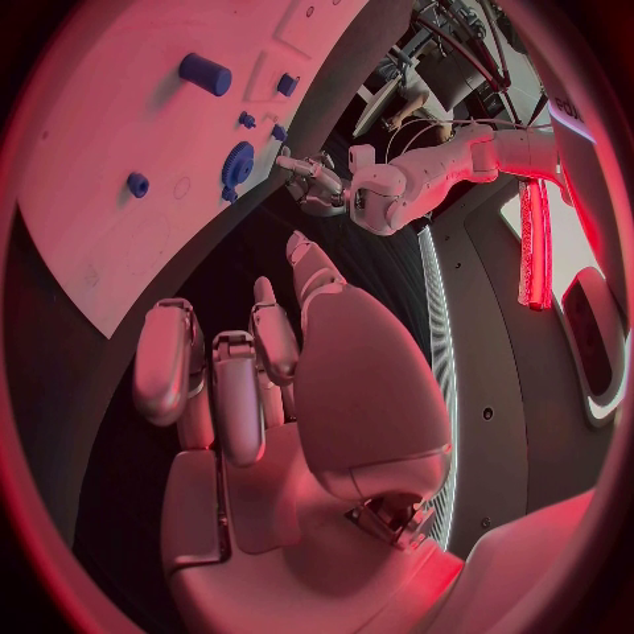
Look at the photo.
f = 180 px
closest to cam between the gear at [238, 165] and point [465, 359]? the gear at [238, 165]
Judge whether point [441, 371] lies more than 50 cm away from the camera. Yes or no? yes
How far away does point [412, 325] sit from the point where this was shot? about 124.9 cm
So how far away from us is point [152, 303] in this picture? about 20.3 cm
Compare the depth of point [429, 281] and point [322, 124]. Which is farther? point [429, 281]
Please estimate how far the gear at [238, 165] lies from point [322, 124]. about 40.7 cm
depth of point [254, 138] about 20.5 cm
